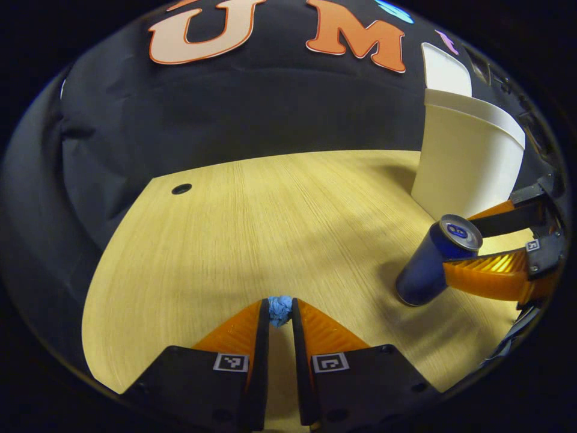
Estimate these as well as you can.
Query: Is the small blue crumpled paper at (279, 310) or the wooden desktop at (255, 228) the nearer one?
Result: small blue crumpled paper
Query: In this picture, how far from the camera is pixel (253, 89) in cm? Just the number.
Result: 38.8
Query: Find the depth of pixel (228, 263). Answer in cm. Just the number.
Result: 24.9
